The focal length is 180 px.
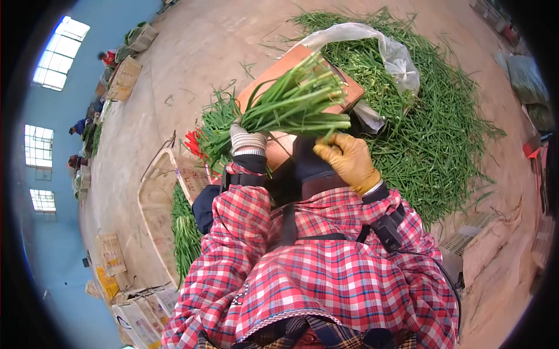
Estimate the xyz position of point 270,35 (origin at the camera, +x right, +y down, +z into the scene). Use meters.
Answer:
(-0.124, -0.985, 0.960)

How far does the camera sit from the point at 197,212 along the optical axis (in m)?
0.512

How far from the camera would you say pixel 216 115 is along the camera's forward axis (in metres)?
0.646

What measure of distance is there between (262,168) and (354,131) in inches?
21.50

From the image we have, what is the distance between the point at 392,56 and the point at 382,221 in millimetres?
730

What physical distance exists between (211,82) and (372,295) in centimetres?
133.5

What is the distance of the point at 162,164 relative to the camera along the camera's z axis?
0.735 m

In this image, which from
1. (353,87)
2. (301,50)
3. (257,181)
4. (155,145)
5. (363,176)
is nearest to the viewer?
(363,176)

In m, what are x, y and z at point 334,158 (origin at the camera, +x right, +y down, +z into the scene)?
(0.081, -0.032, 0.303)

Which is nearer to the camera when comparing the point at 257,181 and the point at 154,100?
the point at 257,181

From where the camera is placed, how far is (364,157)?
292mm

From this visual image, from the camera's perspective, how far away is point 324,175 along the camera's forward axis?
46.5 centimetres

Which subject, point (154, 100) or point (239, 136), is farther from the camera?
point (154, 100)

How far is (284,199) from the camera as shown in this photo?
84.5 centimetres

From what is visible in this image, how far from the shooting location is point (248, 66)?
978mm

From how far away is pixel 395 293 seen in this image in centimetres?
15.5

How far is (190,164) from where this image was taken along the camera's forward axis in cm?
79.5

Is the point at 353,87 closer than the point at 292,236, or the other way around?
the point at 292,236

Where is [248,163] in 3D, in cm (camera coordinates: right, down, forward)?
(-7.5, -2.3, 33.1)

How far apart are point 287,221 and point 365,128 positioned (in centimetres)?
56.2

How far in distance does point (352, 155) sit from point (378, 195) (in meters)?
0.087

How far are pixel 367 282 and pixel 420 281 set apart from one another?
0.272ft

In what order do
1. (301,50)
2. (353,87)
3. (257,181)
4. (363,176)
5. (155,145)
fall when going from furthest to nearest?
(155,145) > (301,50) > (353,87) > (257,181) > (363,176)
